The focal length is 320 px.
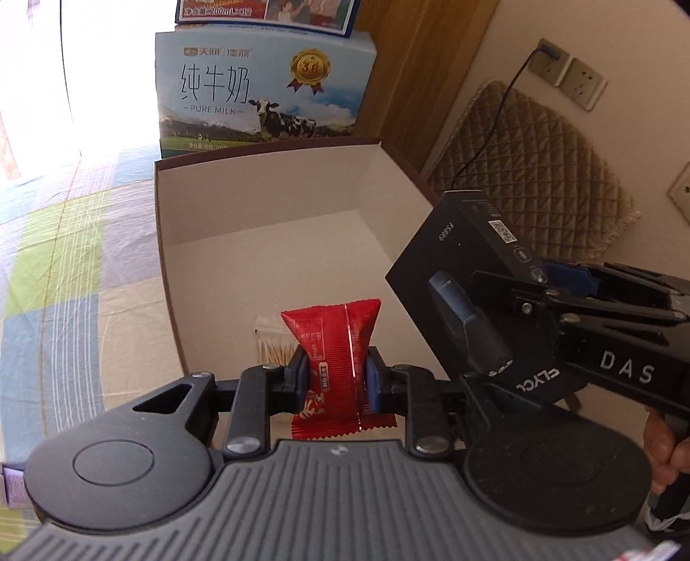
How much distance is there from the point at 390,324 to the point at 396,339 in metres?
0.018

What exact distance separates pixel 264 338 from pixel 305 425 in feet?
0.547

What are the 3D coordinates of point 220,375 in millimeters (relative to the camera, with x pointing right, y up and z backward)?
(-103, -88, -259)

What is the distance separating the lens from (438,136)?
2.513 ft

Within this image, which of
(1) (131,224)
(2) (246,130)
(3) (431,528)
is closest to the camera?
(3) (431,528)

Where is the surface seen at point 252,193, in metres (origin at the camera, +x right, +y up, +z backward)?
(-0.089, 0.085, -0.318)

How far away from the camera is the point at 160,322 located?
0.903 feet

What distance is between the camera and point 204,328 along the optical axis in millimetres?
280

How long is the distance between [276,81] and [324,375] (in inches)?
13.53

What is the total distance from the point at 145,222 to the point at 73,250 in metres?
0.103

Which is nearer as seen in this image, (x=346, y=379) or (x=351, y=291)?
(x=346, y=379)

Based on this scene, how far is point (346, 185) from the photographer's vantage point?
37.8 cm

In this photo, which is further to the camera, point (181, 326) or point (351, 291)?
point (351, 291)

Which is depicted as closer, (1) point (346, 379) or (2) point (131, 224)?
(1) point (346, 379)

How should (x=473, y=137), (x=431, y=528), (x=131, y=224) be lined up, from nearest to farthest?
(x=431, y=528)
(x=131, y=224)
(x=473, y=137)

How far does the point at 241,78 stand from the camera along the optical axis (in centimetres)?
32.0

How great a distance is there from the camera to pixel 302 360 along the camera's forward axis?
124mm

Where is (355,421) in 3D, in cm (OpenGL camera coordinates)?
(0.7, -6.1, -12.4)

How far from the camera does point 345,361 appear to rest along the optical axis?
5.14 inches

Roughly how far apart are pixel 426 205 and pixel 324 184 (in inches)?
4.79

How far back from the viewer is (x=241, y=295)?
0.311m

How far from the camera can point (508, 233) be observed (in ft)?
0.530

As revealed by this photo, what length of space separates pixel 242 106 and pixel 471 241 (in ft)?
1.092
